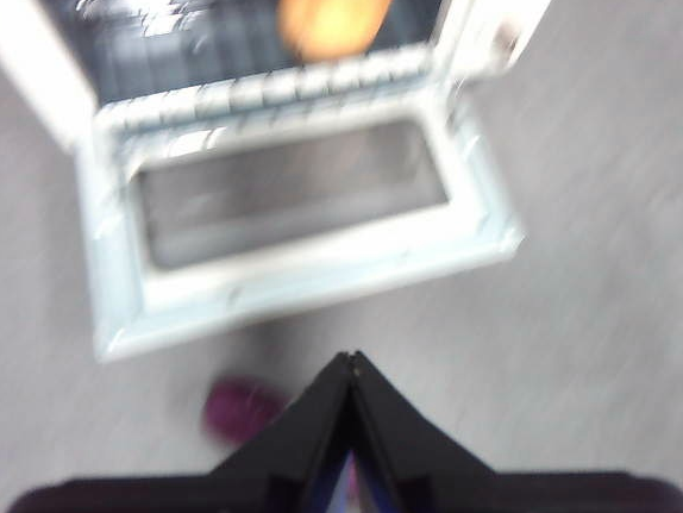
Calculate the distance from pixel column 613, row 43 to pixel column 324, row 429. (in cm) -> about 55.3 cm
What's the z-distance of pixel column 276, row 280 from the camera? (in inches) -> about 15.2 in
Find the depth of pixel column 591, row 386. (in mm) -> about 410 mm
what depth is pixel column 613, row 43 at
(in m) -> about 0.518 m
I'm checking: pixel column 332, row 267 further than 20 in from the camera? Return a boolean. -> false
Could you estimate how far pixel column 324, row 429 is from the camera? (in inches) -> about 3.6 in
